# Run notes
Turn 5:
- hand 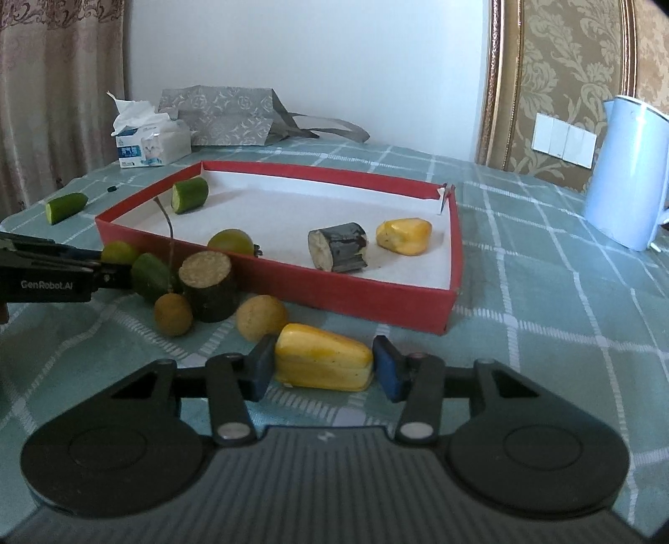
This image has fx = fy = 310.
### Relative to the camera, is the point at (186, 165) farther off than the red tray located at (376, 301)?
yes

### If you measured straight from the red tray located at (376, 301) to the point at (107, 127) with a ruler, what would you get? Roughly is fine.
They're about 127 centimeters apart.

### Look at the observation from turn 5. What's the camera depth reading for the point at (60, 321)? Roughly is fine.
The depth is 17 centimeters.

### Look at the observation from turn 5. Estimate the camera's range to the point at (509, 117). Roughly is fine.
It's roughly 55 centimeters from the lens.

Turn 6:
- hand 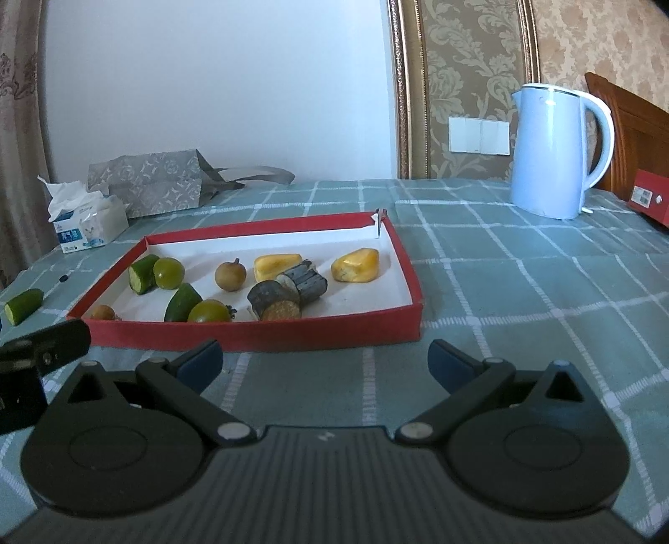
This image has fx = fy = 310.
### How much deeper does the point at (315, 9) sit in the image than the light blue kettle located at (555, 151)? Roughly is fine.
About 22 centimeters.

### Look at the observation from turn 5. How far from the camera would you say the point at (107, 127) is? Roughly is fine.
Roughly 91 centimeters from the viewpoint.

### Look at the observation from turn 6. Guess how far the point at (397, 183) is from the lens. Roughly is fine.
It's roughly 63 centimeters from the lens.

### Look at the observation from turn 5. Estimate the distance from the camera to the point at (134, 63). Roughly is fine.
Roughly 86 centimeters.

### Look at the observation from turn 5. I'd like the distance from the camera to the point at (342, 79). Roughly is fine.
That's 72 centimeters.

